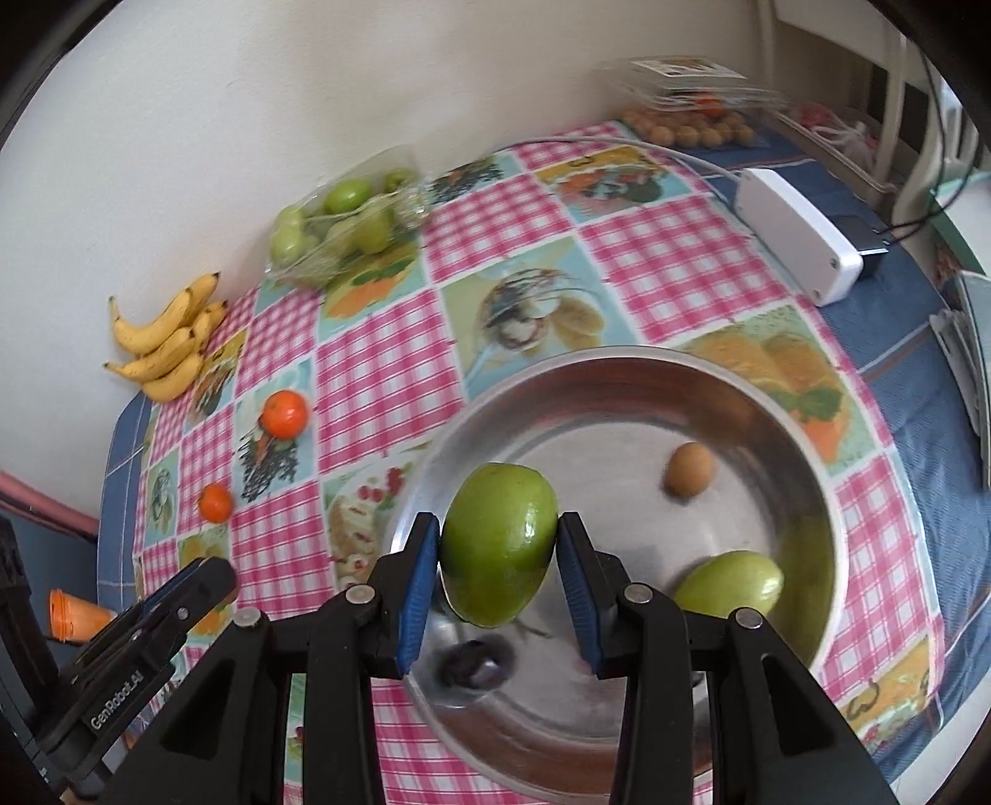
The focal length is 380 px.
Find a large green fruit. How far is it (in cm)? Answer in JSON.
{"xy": [498, 556], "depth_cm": 10.3}
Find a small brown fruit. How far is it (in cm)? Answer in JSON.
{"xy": [689, 467], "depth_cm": 16.8}
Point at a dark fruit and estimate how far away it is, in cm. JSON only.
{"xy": [472, 668], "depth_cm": 16.1}
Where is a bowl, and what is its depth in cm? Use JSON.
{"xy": [620, 422], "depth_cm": 20.4}
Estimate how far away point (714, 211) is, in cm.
24.0
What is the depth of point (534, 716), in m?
0.159
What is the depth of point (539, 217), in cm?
29.0
